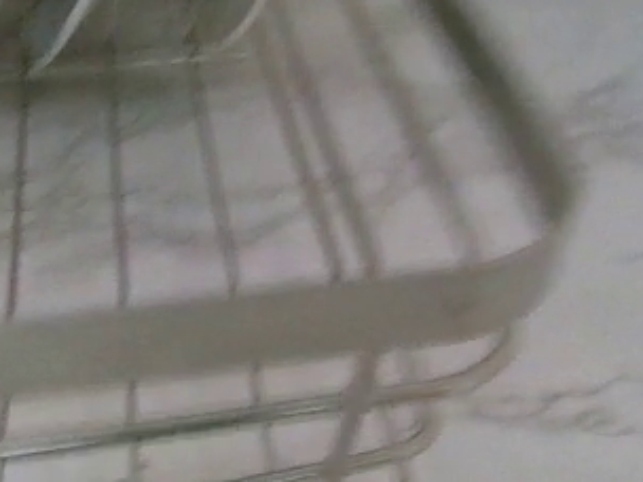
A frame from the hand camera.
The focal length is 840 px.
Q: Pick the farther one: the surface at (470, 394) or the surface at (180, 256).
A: The surface at (180, 256).
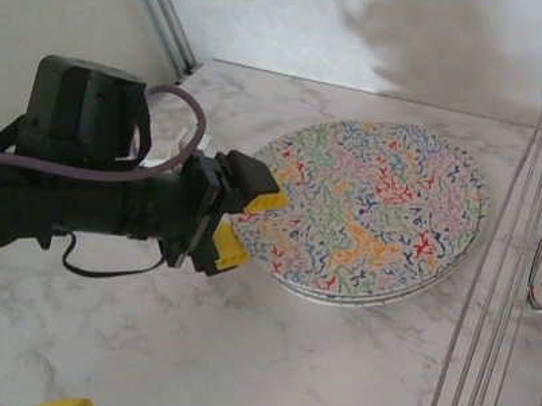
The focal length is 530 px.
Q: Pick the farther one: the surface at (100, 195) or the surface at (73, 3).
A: The surface at (73, 3).
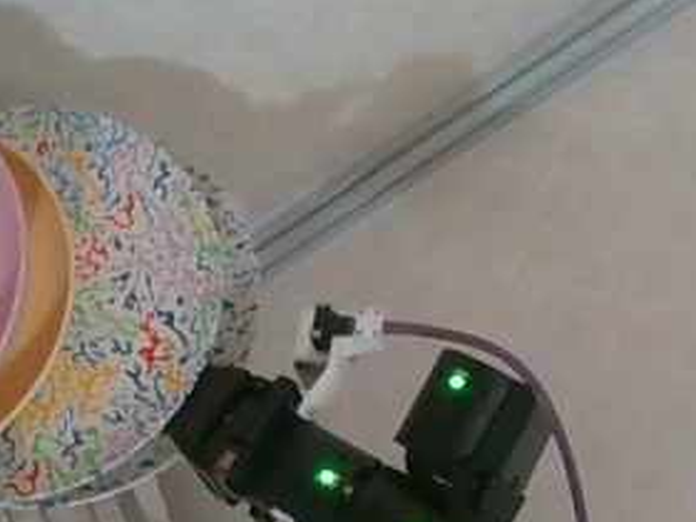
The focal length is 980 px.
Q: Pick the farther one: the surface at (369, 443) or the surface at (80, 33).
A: The surface at (369, 443).
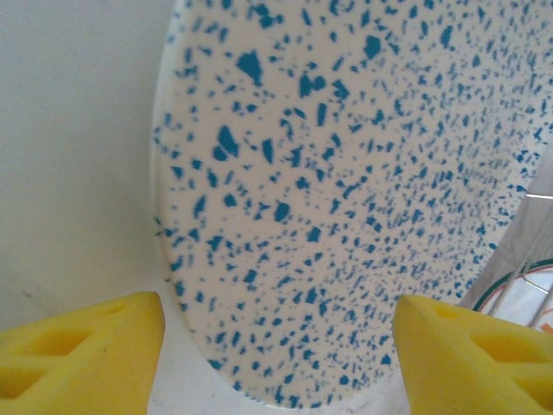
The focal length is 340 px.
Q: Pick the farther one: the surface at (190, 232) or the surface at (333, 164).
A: The surface at (333, 164).
